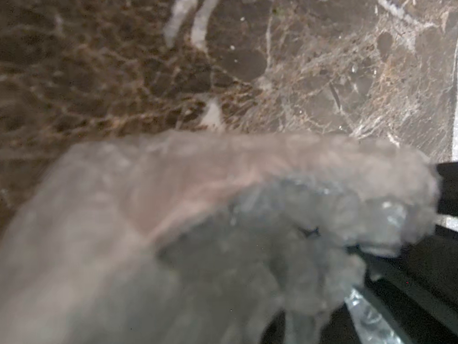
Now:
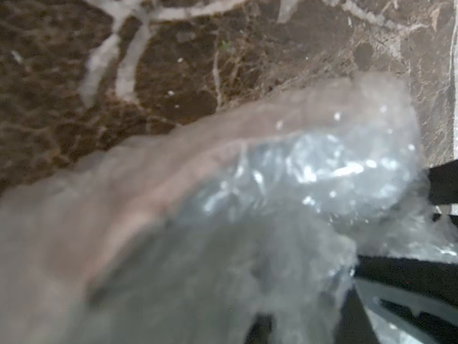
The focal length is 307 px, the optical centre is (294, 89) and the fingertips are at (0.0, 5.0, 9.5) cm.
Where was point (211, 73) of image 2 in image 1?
[265, 36]
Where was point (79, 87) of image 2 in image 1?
[164, 28]
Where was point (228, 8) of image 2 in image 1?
out of view
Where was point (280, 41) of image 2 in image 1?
[320, 17]
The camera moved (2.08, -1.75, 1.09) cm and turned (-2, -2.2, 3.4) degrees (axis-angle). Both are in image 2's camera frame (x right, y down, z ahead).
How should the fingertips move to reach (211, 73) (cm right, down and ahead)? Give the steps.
Same point in image 1: (265, 36)
Lens distortion: small
Without the rotation = (265, 36) rotated by (2, 2.2, -3.4) degrees = (273, 27)
Parallax in x = 273 − 211 = 62 px
Pixels from centre = 273 − 294 = -21 px
Depth = (focal length × move right − pixels from centre × move ahead) / parallax = (307 × 2.08 − (-21) × 1.09) / 62 = (638.56 − (-22.89)) / 62 = 661.45 / 62 = 10.7 cm
Right of the camera = (x − centre x) × depth / focal length = (211 − 294) × 10.7 / 307 = -2.9 cm
Down from the camera = (y − centre y) × depth / focal length = (73 − 89) × 10.7 / 307 = -0.6 cm
From the fingertips = (right, down, depth) − fingertips = (-2.9, -0.6, 10.7) − (0.0, 5.0, 9.5) = (-2.9, -5.6, 1.2) cm
Between the fingers? no
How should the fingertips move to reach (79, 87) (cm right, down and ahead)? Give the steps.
Same point in image 1: (164, 28)
Lens distortion: small
Without the rotation = (164, 28) rotated by (2, 2.2, -3.4) degrees = (173, 25)
Parallax in x = 173 − 79 = 94 px
Pixels from centre = 173 − 294 = -121 px
Depth = (focal length × move right − pixels from centre × move ahead) / parallax = (307 × 2.08 − (-121) × 1.09) / 94 = (638.56 − (-131.89)) / 94 = 770.45 / 94 = 8.2 cm
Right of the camera = (x − centre x) × depth / focal length = (79 − 294) × 8.2 / 307 = -5.7 cm
Down from the camera = (y − centre y) × depth / focal length = (87 − 89) × 8.2 / 307 = -0.1 cm
From the fingertips = (right, down, depth) − fingertips = (-5.7, -0.1, 8.2) − (0.0, 5.0, 9.5) = (-5.7, -5.1, -1.3) cm
Between the fingers? no
